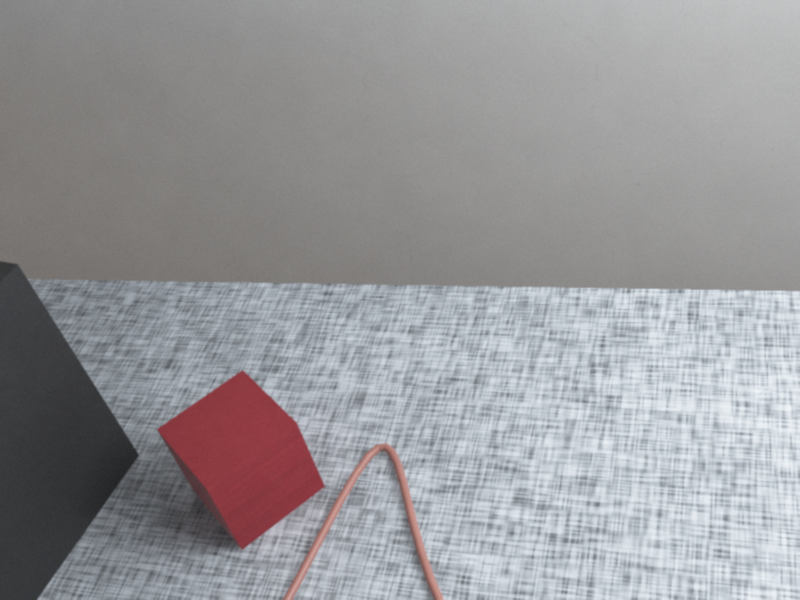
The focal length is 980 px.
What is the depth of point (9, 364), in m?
0.38
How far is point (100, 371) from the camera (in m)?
0.50
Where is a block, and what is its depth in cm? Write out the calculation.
Pixel: (243, 457)
Edges: (201, 398), (288, 514)
Apparent span = sqrt((288 - 201)**2 + (514 - 398)**2) = 145 px
Actual span ~ 6.1 cm
Distance from the camera = focal length * actual span / apparent span = 980 * 6.1 / 145 = 41.2 cm
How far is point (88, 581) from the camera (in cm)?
40.9
